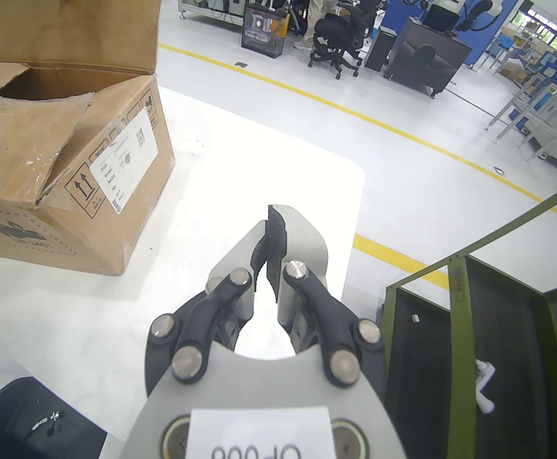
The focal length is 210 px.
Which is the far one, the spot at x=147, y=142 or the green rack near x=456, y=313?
The green rack near x=456, y=313, by depth.
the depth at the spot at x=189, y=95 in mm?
It's roughly 1680 mm from the lens.
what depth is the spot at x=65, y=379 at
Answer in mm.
Approximately 215 mm.
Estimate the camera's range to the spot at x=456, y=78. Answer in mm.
Looks like 3493 mm.
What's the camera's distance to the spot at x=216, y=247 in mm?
Approximately 333 mm.
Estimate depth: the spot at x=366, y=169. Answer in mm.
The camera is 1528 mm from the spot at x=366, y=169.
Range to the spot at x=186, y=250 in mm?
The depth is 324 mm.
